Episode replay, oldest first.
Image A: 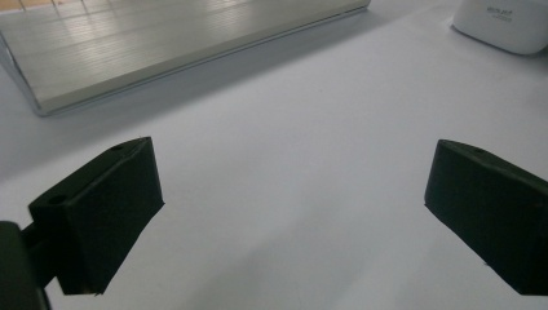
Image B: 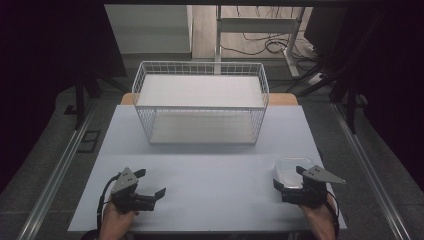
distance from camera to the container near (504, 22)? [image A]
31.6 cm
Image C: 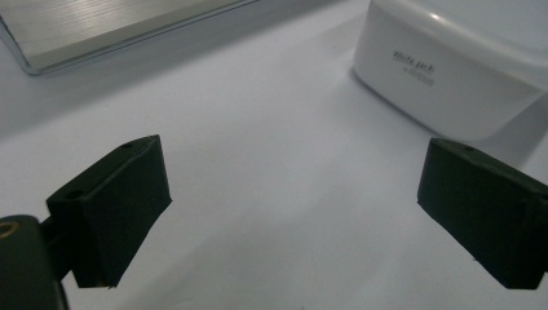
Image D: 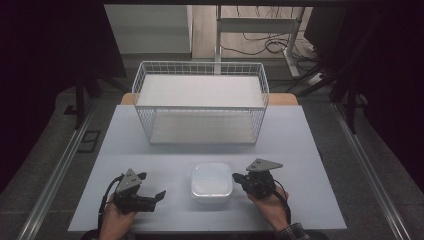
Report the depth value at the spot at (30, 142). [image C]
15.6 cm
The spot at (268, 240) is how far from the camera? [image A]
15.5 cm
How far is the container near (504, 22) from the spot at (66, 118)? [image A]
44.7 cm
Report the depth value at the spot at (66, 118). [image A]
20.5 cm
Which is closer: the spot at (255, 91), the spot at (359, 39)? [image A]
The spot at (255, 91)
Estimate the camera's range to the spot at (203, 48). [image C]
21.7 cm
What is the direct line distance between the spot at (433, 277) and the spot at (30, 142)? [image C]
22.1 cm
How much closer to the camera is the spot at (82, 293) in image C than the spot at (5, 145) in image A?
7.5 cm
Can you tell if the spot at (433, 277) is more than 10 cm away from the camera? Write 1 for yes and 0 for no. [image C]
1
